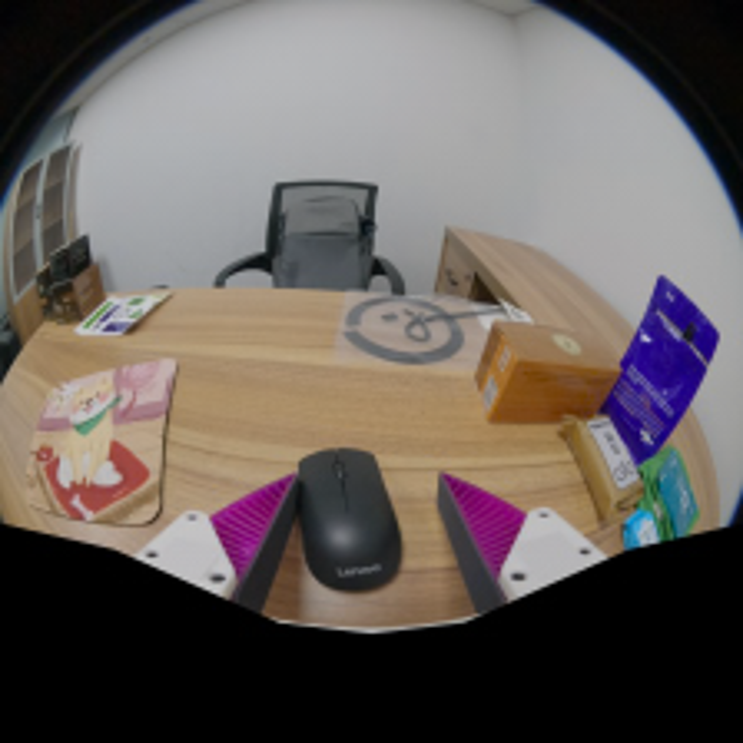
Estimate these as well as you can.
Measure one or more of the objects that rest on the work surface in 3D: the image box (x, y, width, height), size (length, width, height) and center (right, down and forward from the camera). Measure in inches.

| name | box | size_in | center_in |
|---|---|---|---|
| black computer mouse | [299, 448, 102, 142] | [3.6, 2.1, 1.8] | [-0.6, 3.5, 6.3] |

